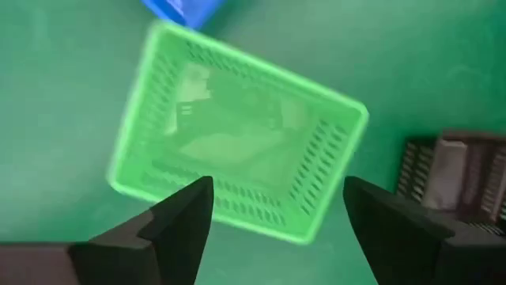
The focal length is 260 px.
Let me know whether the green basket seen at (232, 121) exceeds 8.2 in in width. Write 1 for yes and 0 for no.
0

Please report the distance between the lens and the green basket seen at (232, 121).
Its depth is about 9 in.

